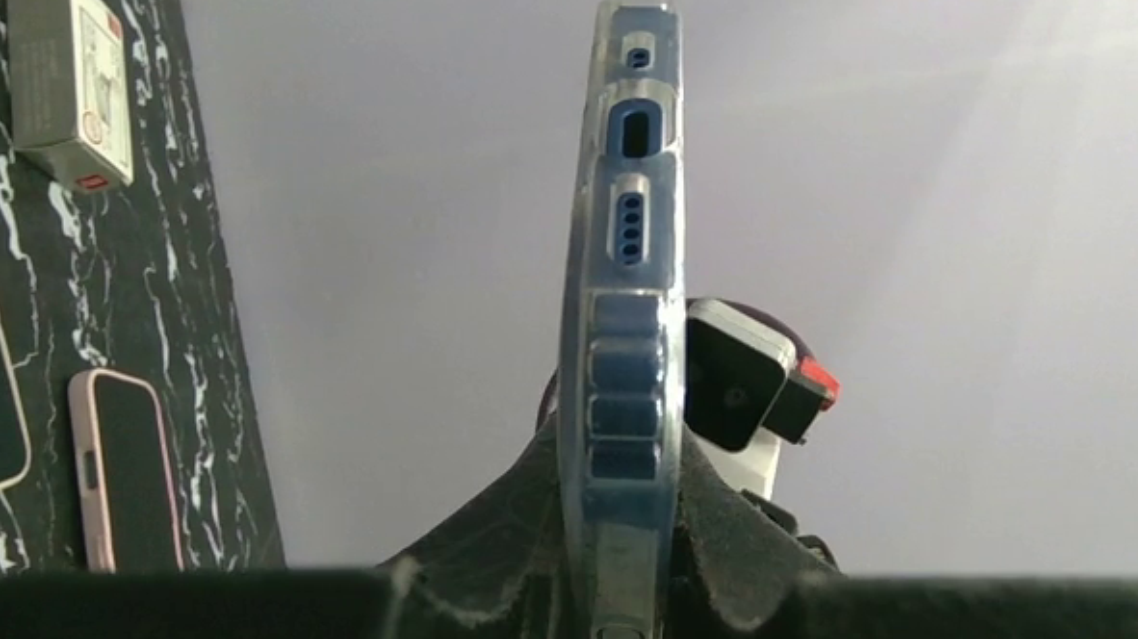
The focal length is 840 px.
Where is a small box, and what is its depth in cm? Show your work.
Position in the image: (72, 43)
Edge pixels: (9, 78), (126, 70)
Apparent span = sqrt((126 - 9)^2 + (78 - 70)^2) = 117 px
Physical span: about 6.1 cm
Distance = focal length * physical span / apparent span = 840 * 6.1 / 117 = 43.8 cm
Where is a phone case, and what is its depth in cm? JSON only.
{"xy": [624, 226], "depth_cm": 8.8}
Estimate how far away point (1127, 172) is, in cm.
78.7
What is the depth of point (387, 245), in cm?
73.9
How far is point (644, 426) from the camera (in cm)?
8.1
